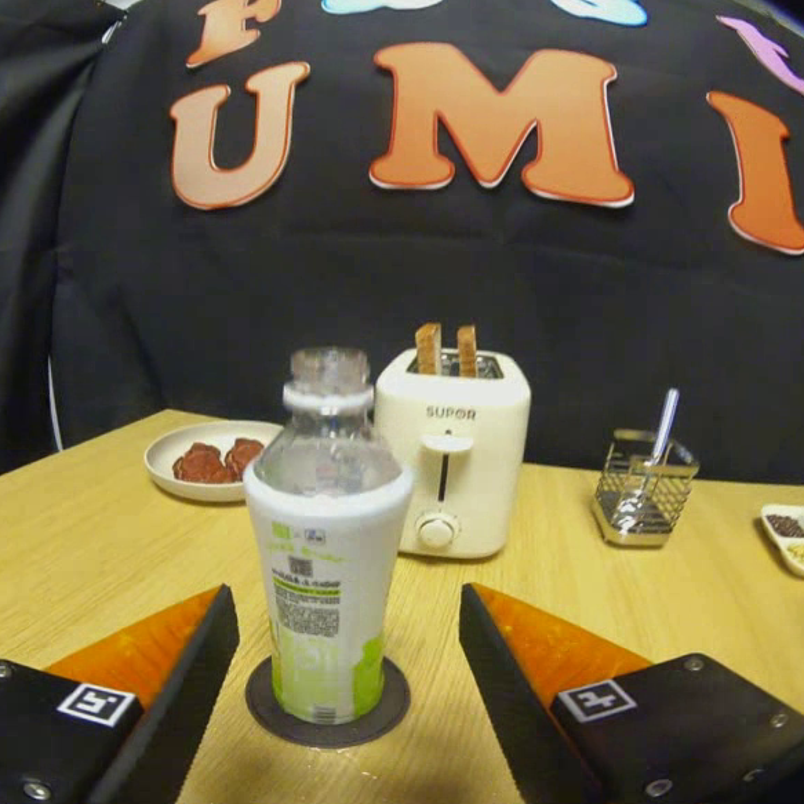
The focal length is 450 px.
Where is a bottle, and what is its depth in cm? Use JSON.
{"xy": [328, 481], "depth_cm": 12.8}
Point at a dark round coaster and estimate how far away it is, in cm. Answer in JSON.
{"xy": [304, 734], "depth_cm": 16.8}
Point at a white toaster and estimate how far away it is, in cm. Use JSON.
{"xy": [451, 419], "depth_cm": 29.0}
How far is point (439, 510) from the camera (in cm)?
30.9
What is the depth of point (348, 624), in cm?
14.4
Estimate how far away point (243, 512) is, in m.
0.418
